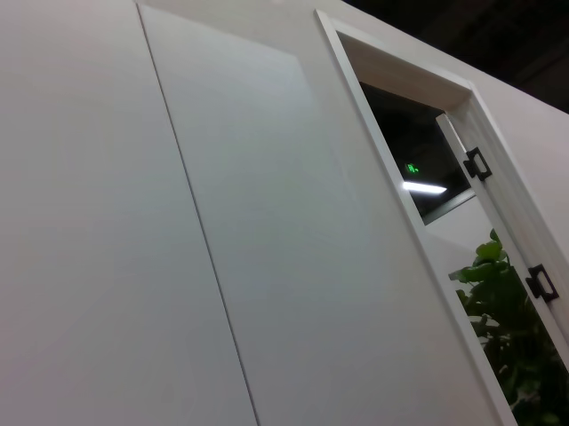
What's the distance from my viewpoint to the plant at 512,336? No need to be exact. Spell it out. two hundred fifty-three centimetres
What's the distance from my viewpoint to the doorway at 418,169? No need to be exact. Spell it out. five hundred three centimetres
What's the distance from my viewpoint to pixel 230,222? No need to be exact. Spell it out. eighty-three centimetres
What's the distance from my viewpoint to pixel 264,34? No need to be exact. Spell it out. one hundred fifteen centimetres
